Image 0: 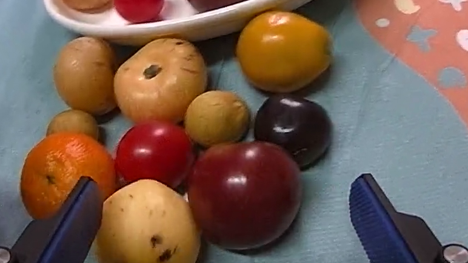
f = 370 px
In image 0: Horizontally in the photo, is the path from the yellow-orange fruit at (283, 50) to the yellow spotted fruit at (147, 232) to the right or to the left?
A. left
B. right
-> A. left
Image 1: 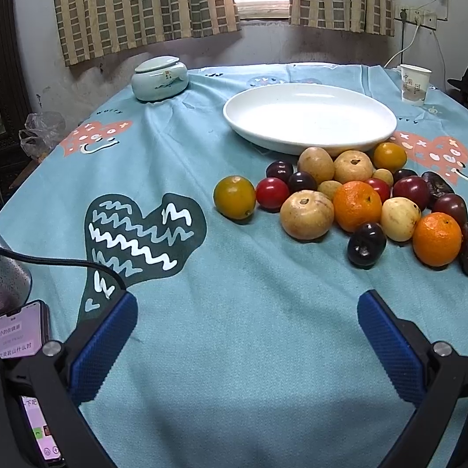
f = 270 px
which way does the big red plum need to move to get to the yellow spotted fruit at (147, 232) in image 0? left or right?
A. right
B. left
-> B. left
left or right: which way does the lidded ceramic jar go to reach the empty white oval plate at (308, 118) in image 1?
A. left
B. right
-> B. right
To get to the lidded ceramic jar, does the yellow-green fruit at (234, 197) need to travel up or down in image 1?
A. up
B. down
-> A. up
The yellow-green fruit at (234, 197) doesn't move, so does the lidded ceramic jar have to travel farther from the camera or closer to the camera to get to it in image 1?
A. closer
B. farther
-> A. closer
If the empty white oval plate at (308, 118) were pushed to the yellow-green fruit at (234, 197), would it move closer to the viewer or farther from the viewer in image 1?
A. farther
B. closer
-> B. closer
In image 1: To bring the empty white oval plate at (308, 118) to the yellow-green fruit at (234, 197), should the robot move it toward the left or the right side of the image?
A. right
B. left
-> B. left
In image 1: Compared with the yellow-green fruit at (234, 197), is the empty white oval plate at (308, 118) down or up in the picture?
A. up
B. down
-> A. up
